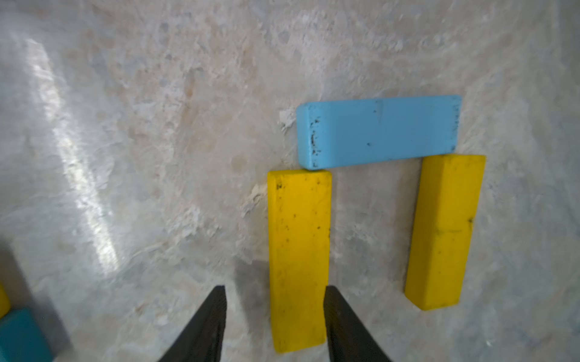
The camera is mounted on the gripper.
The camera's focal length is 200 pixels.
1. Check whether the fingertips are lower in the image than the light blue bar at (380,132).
Yes
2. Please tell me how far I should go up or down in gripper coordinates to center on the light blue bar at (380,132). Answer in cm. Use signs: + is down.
-6.4
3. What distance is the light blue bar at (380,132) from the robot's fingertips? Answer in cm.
8.9
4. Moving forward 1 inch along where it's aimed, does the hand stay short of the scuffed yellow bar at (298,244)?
No
